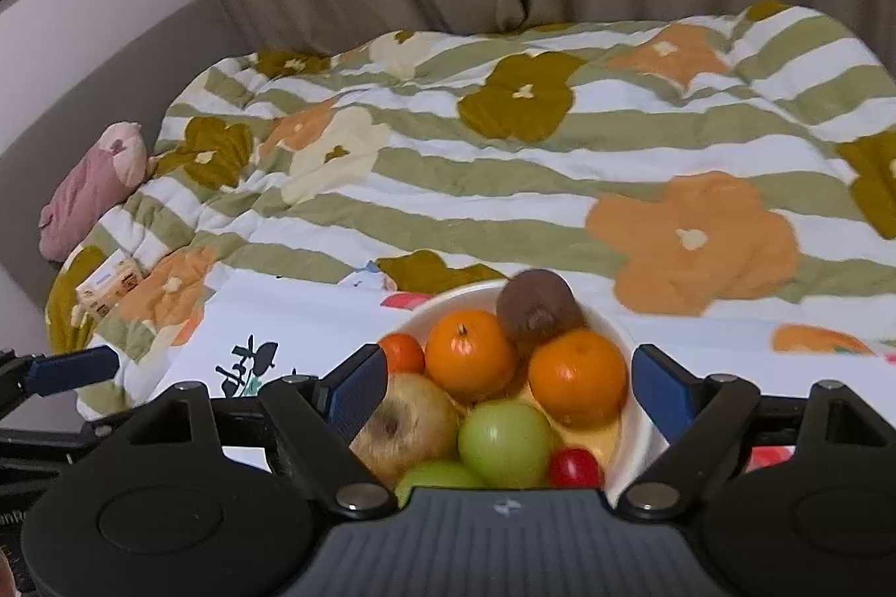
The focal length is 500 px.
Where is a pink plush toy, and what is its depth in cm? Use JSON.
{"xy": [93, 186], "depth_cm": 86.9}
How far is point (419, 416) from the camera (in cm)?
26.0
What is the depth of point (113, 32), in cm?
107.9
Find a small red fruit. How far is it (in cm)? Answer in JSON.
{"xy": [576, 466], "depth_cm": 24.8}
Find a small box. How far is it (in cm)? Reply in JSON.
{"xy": [110, 282], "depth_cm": 76.7}
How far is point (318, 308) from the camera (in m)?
0.432
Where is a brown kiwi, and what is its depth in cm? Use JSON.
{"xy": [538, 314], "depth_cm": 28.4}
